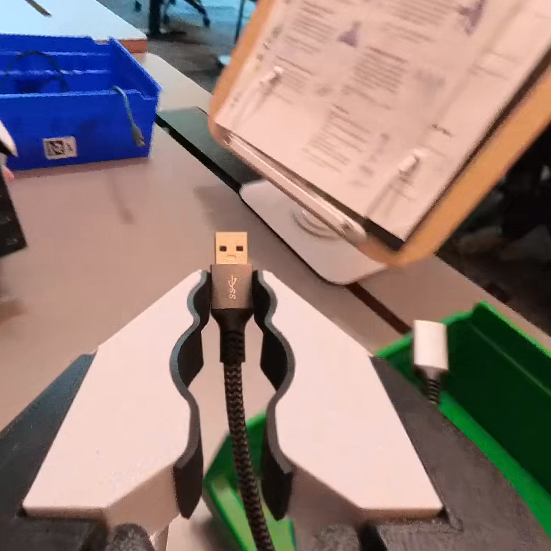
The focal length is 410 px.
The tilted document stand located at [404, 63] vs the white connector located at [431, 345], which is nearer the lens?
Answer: white connector
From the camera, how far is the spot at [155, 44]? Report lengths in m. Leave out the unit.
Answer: 3.242
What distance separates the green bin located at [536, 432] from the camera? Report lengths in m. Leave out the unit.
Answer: 0.380
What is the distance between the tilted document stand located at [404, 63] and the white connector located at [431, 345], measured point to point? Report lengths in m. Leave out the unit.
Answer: 0.280
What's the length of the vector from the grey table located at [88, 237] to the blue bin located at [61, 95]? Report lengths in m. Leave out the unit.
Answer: 0.183
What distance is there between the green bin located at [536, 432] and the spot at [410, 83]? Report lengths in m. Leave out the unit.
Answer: 0.342
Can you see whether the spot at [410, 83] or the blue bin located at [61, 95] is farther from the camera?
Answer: blue bin located at [61, 95]
